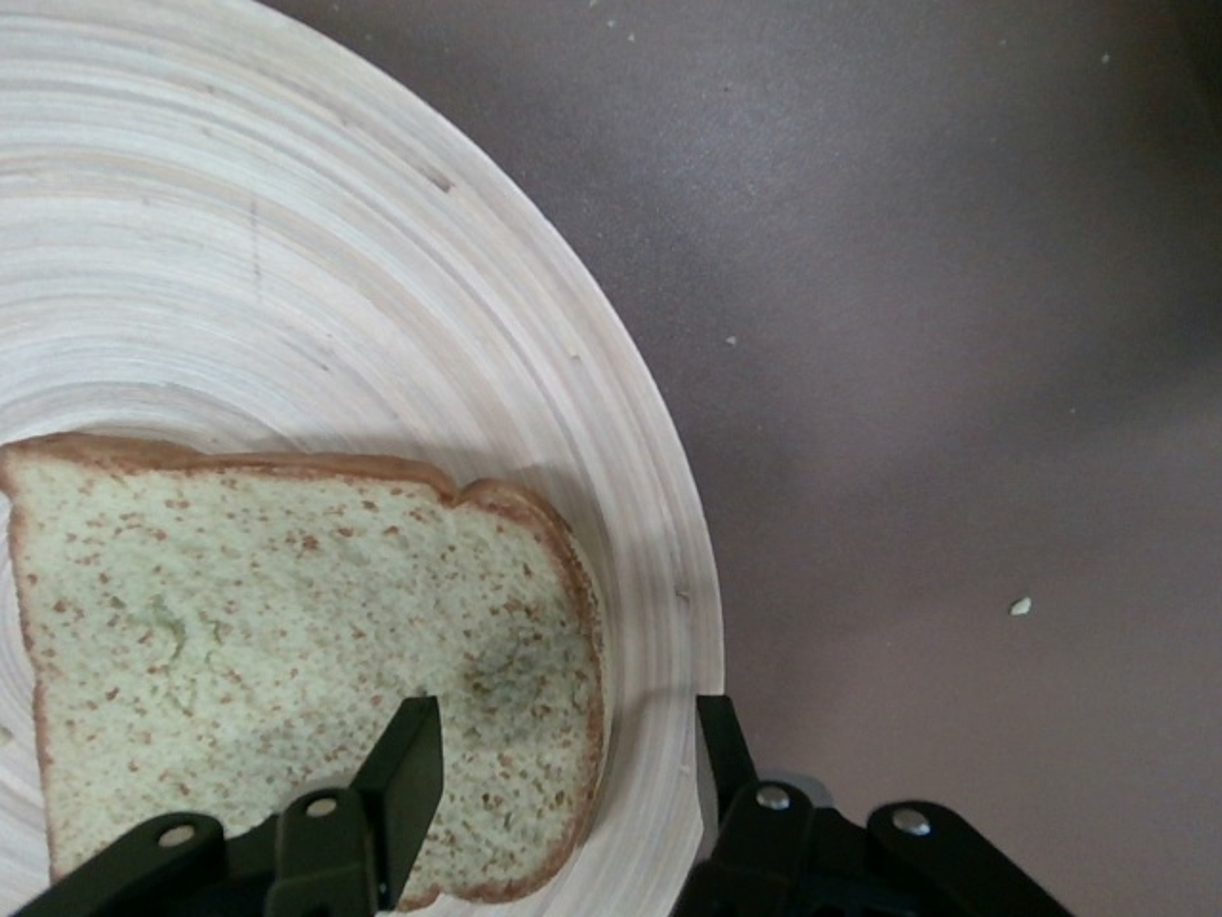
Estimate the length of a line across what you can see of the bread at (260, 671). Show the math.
True size ≈ 13.5 cm
Opposite edges: (29, 654), (604, 697)
Size in pixels = √((604 − 29)² + (697 − 654)²) = 577 px
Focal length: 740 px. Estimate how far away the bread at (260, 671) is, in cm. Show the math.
Distance = focal length × true size ÷ size in pixels = 740 × 13.5 ÷ 577 = 17.3 cm
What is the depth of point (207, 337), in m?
0.17
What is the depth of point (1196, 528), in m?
0.20
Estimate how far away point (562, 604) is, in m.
0.16
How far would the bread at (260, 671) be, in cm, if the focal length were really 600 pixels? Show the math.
Distance = focal length × true size ÷ size in pixels = 600 × 13.5 ÷ 577 = 14.0 cm
